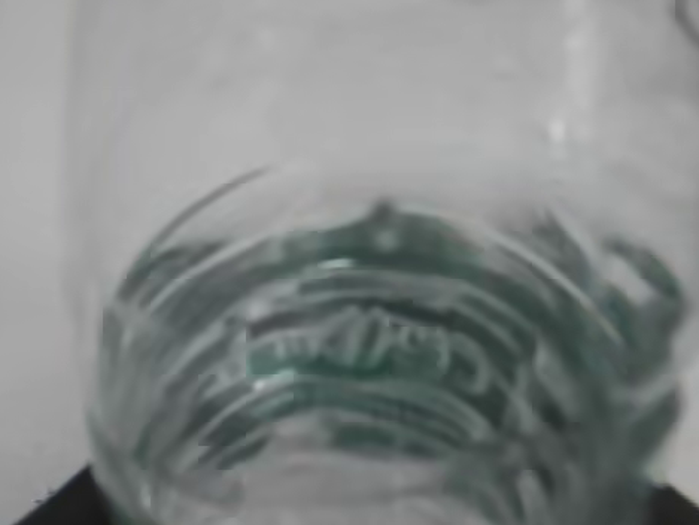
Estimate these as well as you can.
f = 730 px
the spot at pixel (58, 306) depth value (centimeters):
26.1
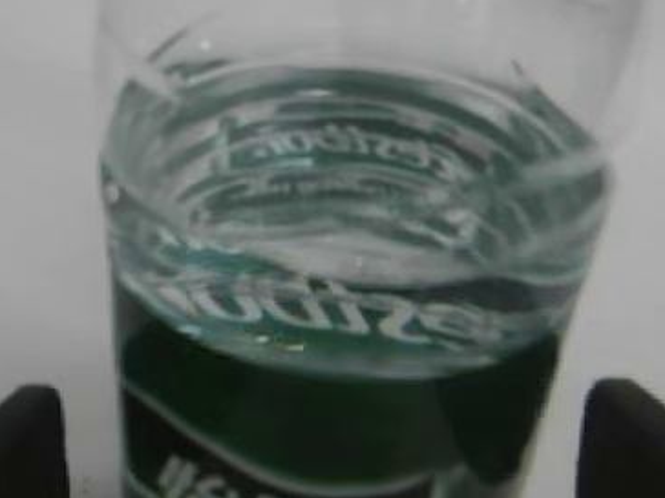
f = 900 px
the spot at pixel (393, 473) depth value (centimeters):
10.0
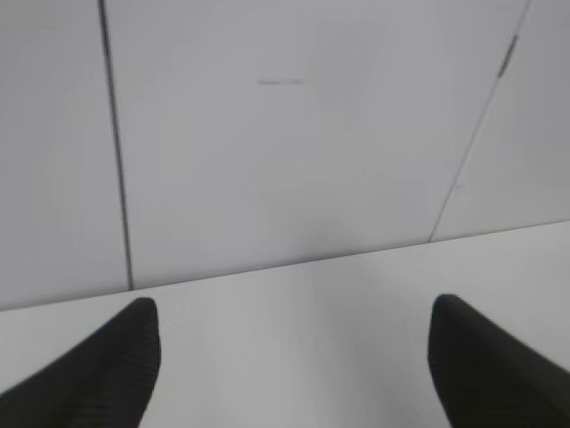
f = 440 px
the spot at pixel (340, 283) depth value (centimeters):
51.4
